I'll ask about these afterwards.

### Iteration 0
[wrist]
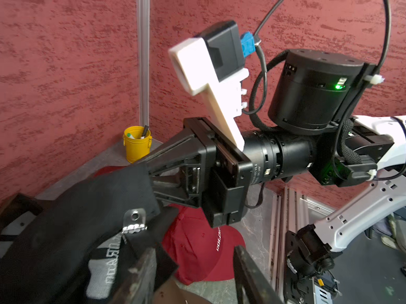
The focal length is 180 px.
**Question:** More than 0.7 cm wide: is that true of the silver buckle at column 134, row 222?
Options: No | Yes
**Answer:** Yes


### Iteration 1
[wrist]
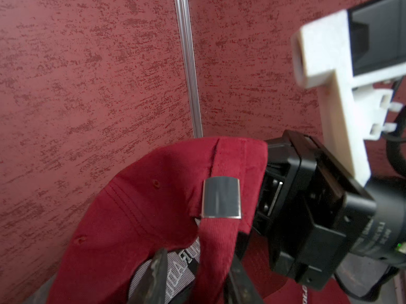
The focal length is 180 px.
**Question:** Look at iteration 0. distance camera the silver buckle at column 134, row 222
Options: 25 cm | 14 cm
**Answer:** 14 cm

